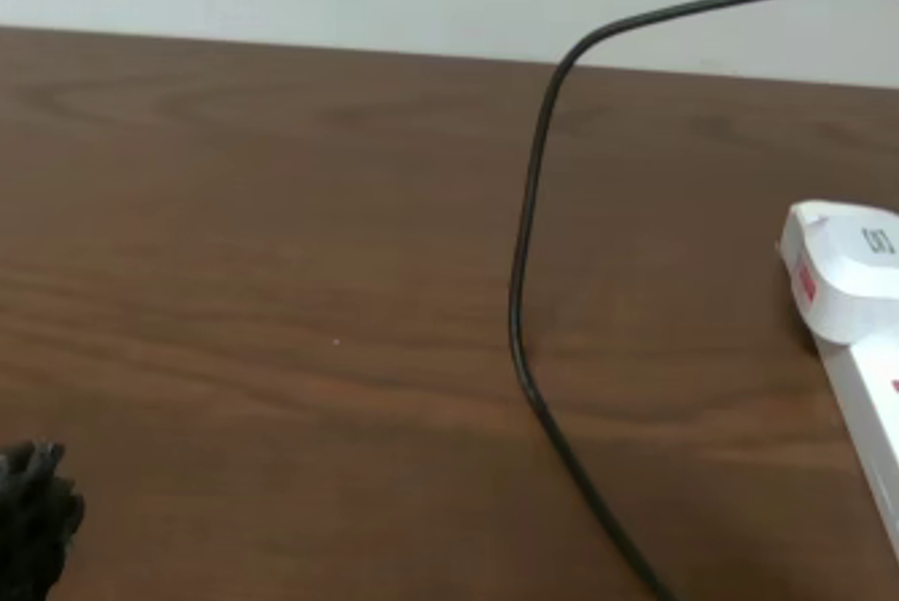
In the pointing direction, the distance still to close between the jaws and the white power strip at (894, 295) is 0.21 metres.
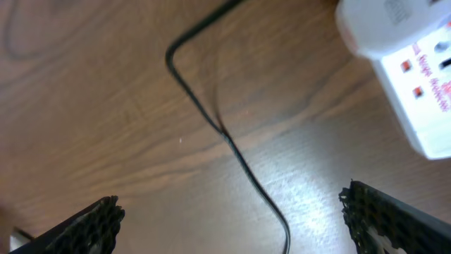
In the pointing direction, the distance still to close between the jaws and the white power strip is 0.10 metres.
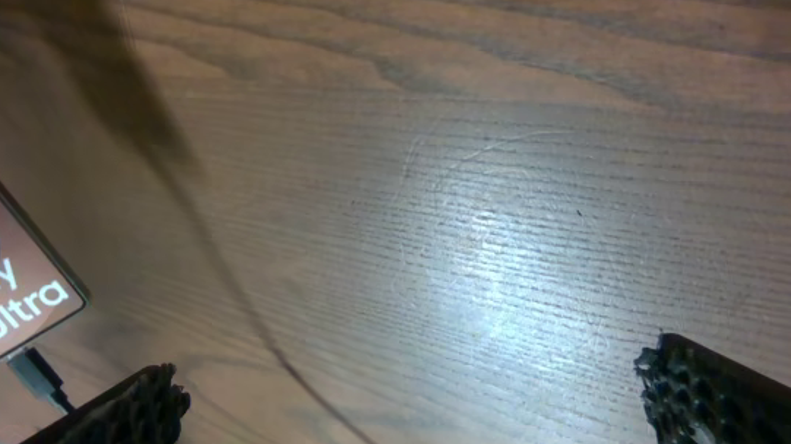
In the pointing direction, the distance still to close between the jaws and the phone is 0.10 metres.
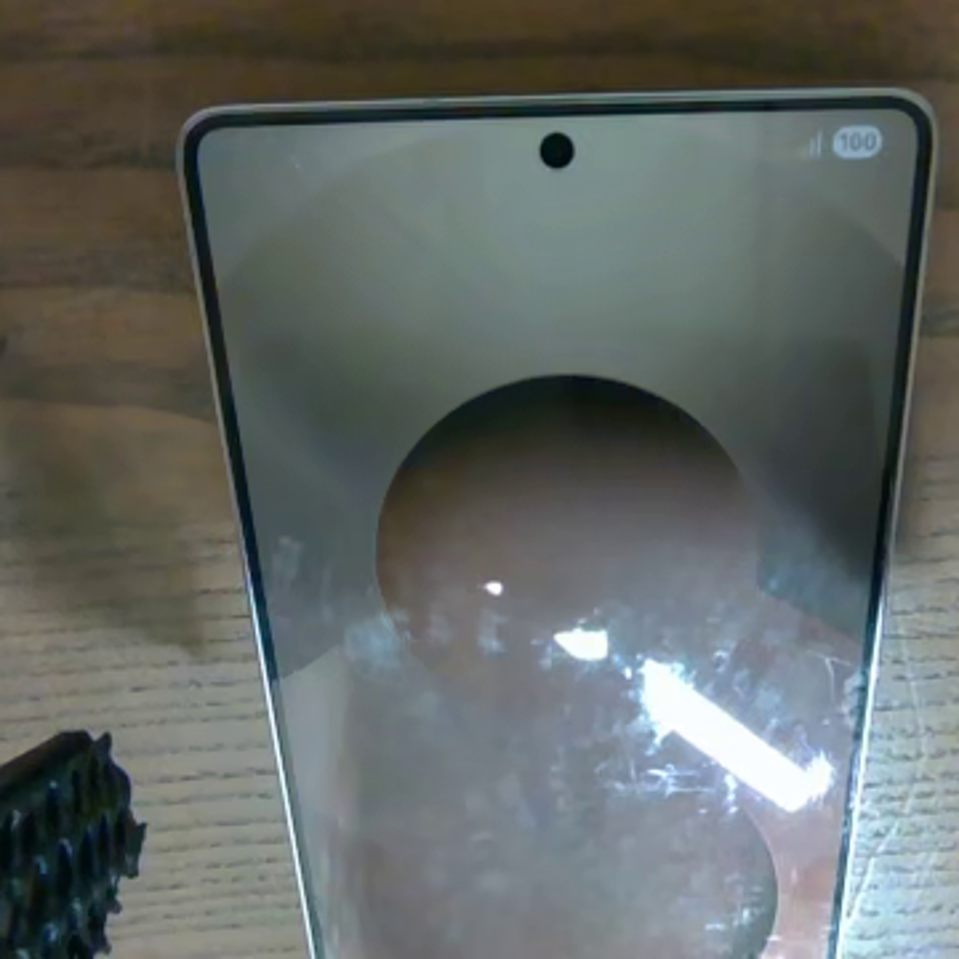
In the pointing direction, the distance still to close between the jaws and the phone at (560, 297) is 0.02 metres.
